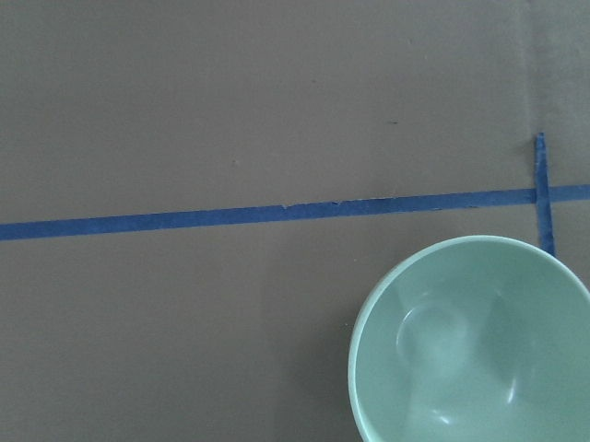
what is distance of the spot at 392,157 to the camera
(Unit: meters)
0.267 meters

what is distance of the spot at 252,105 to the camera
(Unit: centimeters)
26.2 centimeters

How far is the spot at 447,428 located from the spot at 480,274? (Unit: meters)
0.092 meters

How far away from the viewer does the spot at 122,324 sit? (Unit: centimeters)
25.2 centimeters

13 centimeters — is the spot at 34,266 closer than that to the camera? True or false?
False

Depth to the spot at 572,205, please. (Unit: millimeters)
274 millimeters

